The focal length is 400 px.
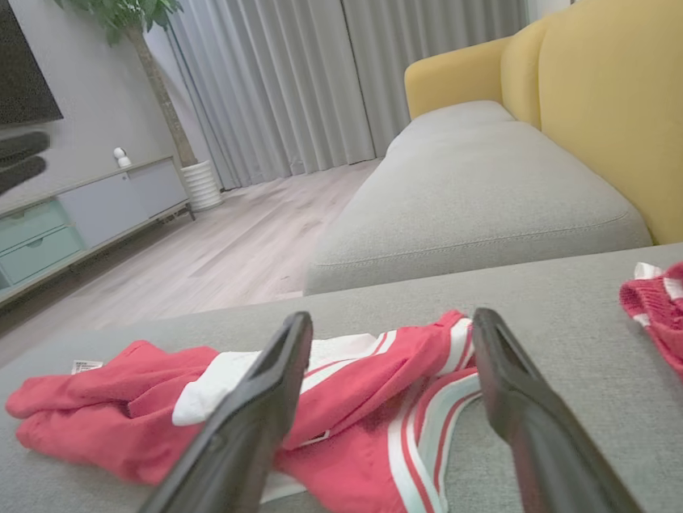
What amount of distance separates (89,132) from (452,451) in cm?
344.9

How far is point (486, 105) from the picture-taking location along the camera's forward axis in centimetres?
225.6

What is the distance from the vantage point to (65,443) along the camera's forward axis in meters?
0.284

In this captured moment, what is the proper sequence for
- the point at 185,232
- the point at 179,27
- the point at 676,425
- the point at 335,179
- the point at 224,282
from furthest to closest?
the point at 179,27
the point at 335,179
the point at 185,232
the point at 224,282
the point at 676,425

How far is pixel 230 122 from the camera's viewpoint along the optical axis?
13.400 ft

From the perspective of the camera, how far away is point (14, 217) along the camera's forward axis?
206.0 cm

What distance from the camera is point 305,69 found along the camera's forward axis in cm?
373.7

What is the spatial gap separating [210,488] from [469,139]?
4.189 feet

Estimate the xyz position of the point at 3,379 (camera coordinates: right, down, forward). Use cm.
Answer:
(-41.0, 15.1, 50.6)

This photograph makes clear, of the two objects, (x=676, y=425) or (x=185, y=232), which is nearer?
(x=676, y=425)

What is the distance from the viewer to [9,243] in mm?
2017

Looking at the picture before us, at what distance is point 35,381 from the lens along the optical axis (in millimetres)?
386

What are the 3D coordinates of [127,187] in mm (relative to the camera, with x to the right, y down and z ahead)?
(-1352, -432, 2726)

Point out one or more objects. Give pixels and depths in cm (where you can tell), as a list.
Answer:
- small white label [86,366]
- wooden floor [233,251]: 217.1 cm
- potted plant [111,0]: 308.0 cm

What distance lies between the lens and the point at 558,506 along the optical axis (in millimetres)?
54

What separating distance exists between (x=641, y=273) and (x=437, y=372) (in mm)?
181

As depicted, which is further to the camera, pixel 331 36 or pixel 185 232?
pixel 331 36

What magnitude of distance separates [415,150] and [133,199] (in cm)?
216.4
